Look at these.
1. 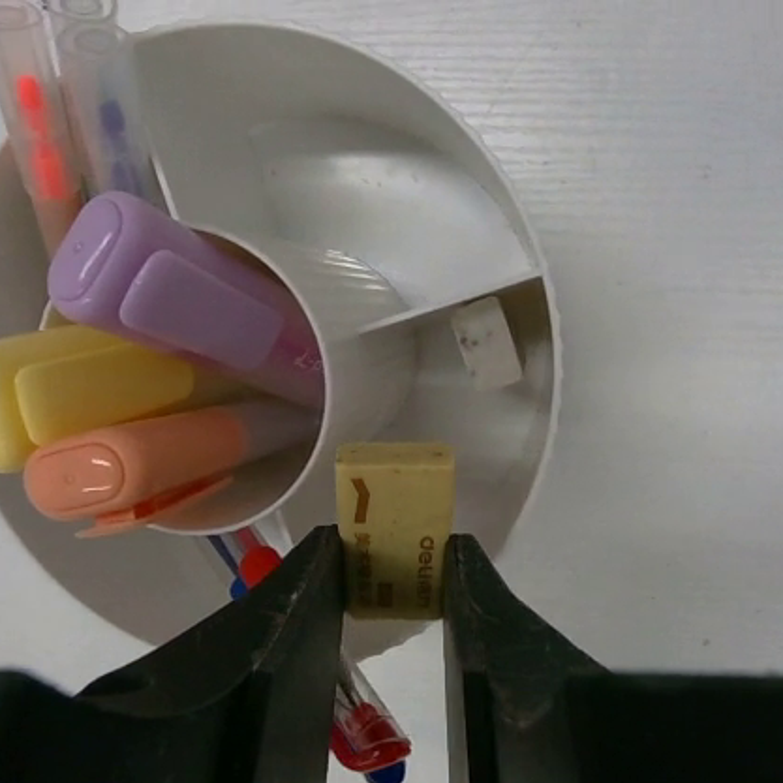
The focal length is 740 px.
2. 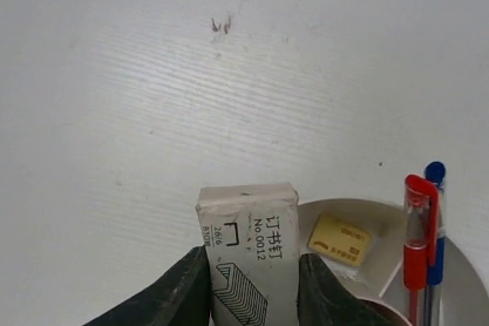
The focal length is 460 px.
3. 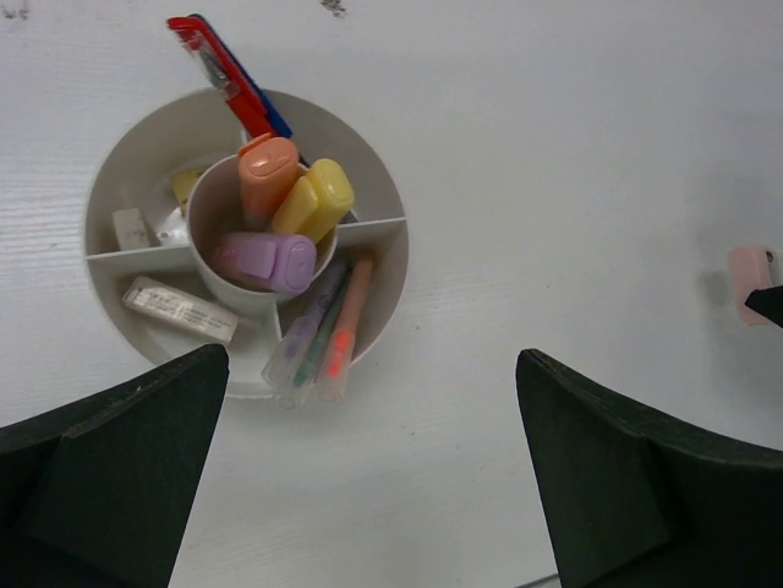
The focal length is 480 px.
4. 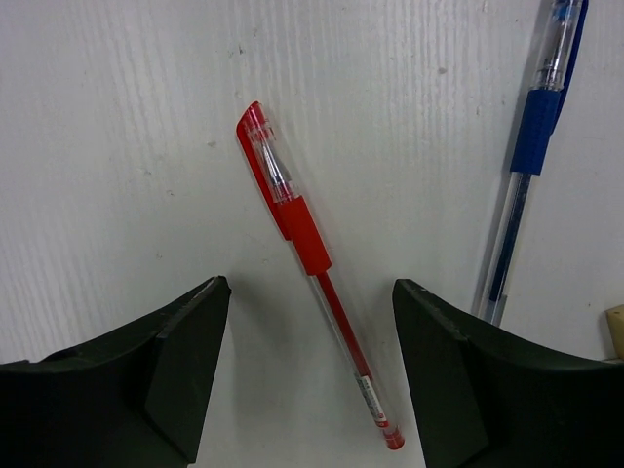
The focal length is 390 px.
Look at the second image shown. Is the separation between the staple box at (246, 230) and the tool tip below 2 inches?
Yes
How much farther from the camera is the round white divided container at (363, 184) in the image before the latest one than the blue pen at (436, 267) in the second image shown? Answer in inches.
2.1 inches
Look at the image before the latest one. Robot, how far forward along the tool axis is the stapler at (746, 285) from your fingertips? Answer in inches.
6.5 inches
